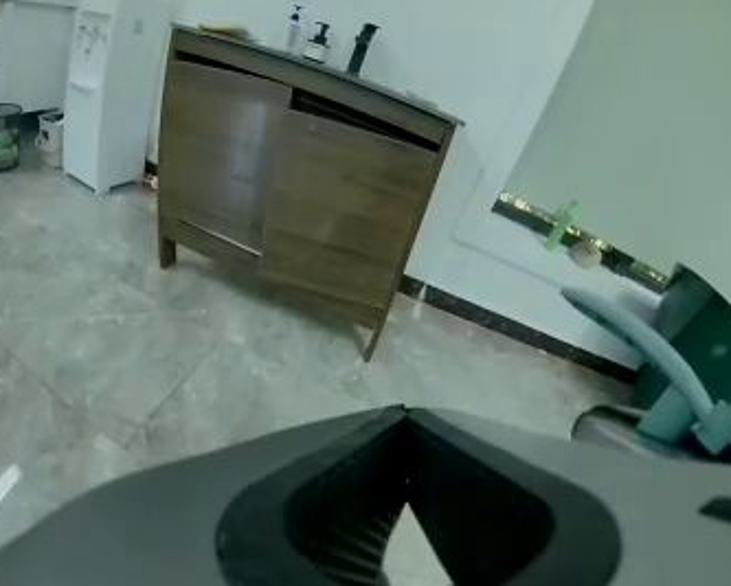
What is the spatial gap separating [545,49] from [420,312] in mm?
1124

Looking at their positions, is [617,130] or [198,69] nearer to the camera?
[198,69]

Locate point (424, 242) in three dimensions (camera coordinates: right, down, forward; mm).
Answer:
(239, -202, 1310)

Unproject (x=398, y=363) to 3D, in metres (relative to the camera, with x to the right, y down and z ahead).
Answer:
(0.108, 0.239, 1.117)

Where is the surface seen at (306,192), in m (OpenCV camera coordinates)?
(-0.148, -0.244, 0.781)

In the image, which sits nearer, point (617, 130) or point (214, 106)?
point (214, 106)

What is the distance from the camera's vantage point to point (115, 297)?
908mm

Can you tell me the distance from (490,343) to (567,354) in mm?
430

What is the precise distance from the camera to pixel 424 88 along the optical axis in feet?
3.315

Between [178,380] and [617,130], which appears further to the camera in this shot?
[617,130]

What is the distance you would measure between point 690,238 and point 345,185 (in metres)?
1.607

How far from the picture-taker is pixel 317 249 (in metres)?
0.867

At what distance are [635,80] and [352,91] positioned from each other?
1164 millimetres

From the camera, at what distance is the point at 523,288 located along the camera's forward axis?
1311 millimetres

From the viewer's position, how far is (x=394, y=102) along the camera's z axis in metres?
0.652

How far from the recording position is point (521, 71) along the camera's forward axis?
0.898 m

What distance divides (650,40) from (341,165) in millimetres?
1329

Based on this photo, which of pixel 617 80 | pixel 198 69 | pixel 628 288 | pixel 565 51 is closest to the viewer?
pixel 198 69

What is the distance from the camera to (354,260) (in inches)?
34.37

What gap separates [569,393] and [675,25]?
1600mm

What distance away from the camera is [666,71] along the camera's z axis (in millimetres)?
813

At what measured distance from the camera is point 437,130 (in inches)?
26.14

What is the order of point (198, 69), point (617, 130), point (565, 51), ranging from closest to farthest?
point (198, 69), point (565, 51), point (617, 130)
